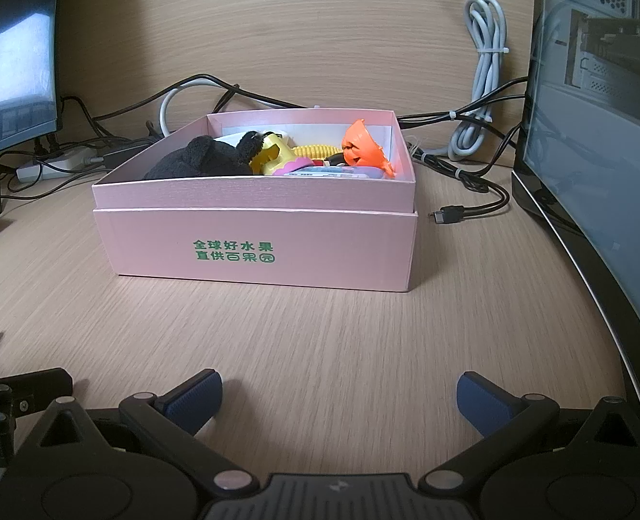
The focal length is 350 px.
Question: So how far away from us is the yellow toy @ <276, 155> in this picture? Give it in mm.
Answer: I'd say 261 mm.

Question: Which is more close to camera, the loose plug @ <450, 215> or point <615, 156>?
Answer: Point <615, 156> is closer.

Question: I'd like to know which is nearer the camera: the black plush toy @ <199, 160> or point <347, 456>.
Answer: point <347, 456>

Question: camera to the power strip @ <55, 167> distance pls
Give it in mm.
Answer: Its depth is about 432 mm.

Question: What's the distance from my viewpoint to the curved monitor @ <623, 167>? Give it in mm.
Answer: The depth is 146 mm.

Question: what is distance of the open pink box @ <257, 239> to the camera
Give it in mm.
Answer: About 195 mm.

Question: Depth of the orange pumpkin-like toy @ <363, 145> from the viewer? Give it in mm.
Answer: I'd say 270 mm.

